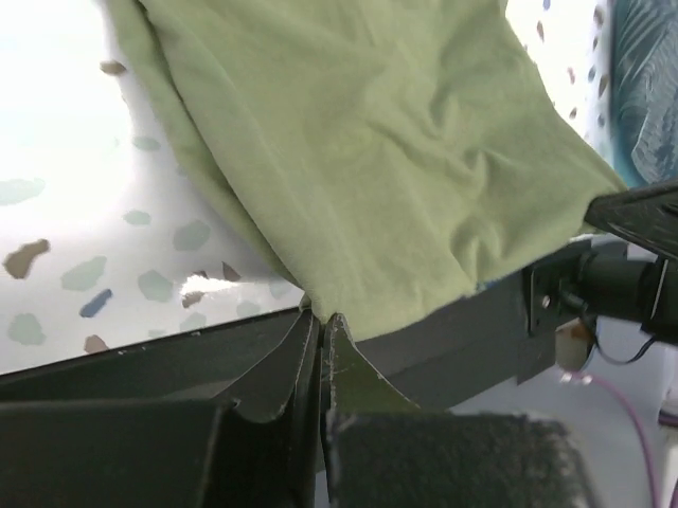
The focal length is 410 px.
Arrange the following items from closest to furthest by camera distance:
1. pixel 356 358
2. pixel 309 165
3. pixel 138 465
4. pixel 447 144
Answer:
pixel 138 465 < pixel 356 358 < pixel 309 165 < pixel 447 144

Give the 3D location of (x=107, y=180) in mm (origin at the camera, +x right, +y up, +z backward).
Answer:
(-111, 36, -191)

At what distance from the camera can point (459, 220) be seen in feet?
0.909

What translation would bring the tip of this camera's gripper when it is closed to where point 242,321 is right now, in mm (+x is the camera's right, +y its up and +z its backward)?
(-50, -12, -85)

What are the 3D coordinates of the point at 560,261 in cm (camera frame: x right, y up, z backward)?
(21.3, -0.4, -40.7)

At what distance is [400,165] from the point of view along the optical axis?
26.3cm

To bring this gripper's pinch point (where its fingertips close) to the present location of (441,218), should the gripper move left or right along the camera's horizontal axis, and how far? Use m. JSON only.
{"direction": "right", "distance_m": 0.071}

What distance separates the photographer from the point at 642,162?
16.60 inches

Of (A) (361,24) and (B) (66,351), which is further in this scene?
(A) (361,24)

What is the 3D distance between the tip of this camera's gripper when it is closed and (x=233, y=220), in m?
0.082

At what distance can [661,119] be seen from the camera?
412mm

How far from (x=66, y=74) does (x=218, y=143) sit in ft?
0.234

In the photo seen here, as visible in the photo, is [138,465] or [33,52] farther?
[33,52]

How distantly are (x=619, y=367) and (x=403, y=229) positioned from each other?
447 mm

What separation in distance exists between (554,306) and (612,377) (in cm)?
19.8

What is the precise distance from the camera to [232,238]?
0.227 m

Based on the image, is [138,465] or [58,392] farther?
[58,392]

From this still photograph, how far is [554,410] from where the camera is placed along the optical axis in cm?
43.7

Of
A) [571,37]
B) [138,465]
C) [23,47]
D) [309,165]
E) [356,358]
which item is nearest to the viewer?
[138,465]

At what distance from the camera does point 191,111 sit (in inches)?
7.46

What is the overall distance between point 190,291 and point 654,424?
709mm

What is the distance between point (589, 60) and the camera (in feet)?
1.404

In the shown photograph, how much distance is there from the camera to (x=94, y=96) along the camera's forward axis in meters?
0.185

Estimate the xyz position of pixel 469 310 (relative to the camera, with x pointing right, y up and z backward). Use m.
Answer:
(0.104, -0.044, -0.344)

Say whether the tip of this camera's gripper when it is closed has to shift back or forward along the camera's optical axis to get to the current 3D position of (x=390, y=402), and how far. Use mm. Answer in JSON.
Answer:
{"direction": "back", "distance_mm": 73}

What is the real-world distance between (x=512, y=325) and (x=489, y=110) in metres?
0.194

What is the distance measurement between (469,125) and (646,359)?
0.496 meters
